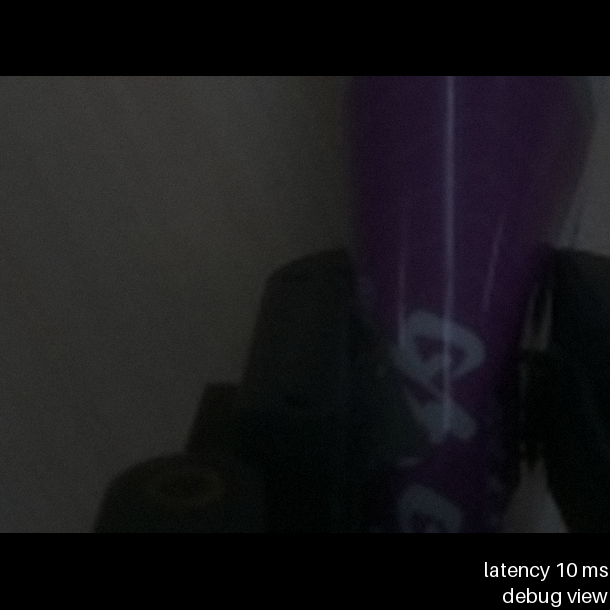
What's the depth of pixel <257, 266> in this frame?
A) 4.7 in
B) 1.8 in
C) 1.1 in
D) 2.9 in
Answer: A
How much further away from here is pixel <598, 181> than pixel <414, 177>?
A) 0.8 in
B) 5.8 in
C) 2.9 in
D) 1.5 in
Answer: D
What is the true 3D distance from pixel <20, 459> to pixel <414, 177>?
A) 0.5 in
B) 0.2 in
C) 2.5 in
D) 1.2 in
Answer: C
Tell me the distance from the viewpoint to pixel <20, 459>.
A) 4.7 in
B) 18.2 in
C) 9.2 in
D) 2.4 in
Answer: A
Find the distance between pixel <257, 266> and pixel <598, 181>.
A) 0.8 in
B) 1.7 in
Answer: B
